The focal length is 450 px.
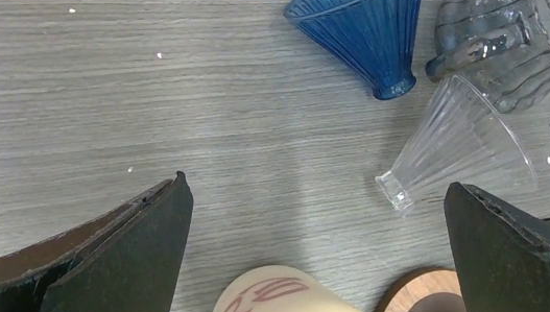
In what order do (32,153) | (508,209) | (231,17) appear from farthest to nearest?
(231,17)
(32,153)
(508,209)

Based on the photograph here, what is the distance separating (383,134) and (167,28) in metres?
0.16

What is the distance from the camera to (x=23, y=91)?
277 millimetres

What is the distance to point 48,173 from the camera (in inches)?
10.90

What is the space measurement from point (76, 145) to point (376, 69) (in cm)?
18.7

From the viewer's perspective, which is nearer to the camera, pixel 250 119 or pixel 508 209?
pixel 508 209

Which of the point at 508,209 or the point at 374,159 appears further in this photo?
the point at 374,159

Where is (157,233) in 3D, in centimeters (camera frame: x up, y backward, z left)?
(-2.0, -12.4, 3.0)

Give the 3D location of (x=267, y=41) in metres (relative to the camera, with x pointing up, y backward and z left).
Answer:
(0.078, -0.306, 0.004)

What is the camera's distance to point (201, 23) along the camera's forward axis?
29.8cm

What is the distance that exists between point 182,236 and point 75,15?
199 millimetres

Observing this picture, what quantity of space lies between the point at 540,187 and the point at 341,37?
21.3cm

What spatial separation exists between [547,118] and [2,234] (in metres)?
0.39

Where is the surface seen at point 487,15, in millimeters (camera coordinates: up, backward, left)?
(90, -269, -135)

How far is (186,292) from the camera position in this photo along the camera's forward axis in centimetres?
28.6

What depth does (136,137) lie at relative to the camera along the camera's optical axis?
0.941 feet

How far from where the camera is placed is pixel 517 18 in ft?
0.82

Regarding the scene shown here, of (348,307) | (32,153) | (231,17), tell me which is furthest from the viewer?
(231,17)

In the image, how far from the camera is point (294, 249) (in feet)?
0.98

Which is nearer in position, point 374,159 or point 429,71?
point 429,71

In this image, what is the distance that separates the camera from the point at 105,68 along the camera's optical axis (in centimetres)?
28.6

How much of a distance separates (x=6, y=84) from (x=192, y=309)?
6.70 inches

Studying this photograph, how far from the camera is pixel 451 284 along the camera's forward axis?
30.5 cm
